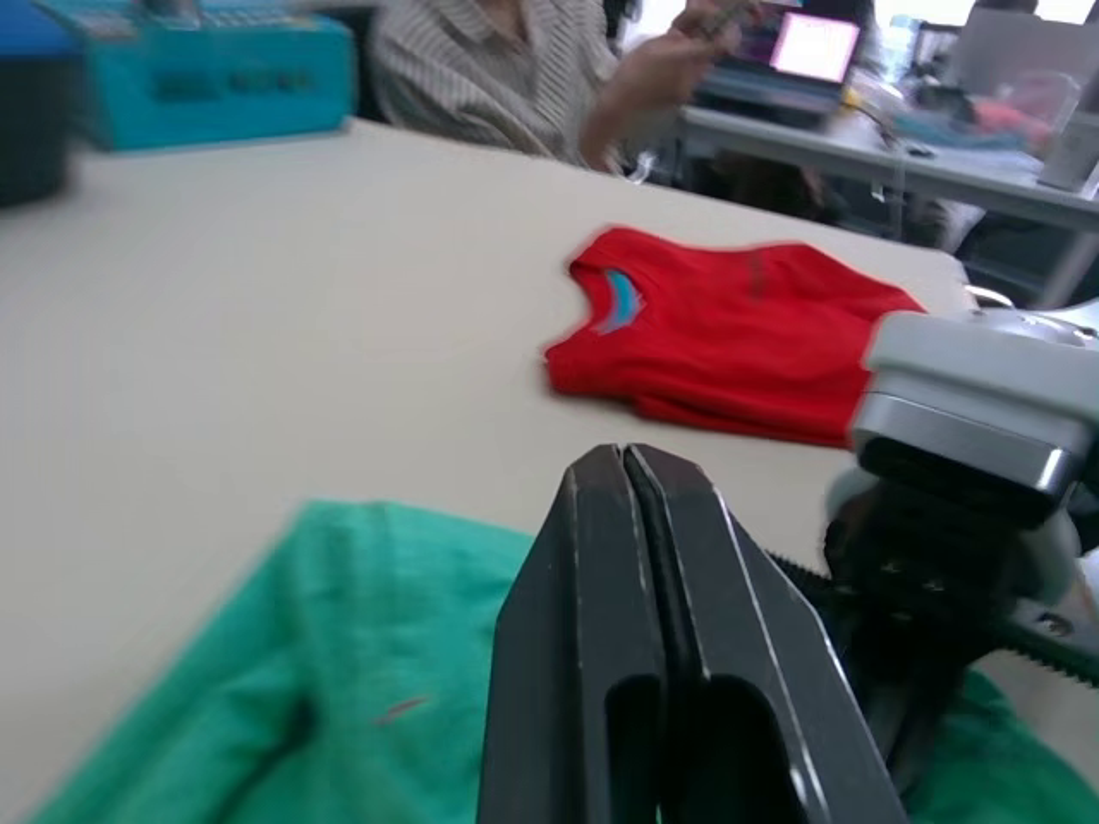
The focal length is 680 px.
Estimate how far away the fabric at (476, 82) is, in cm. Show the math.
True size ≈ 29.8 cm
Endpoints: (376, 82), (601, 82)
Size in pixels = 601 − 376 = 225 px
Depth = focal length × true size ÷ size in pixels = 680 × 29.8 ÷ 225 = 90.1 cm
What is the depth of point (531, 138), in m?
0.883
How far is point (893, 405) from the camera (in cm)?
14.5
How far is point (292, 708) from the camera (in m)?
0.157
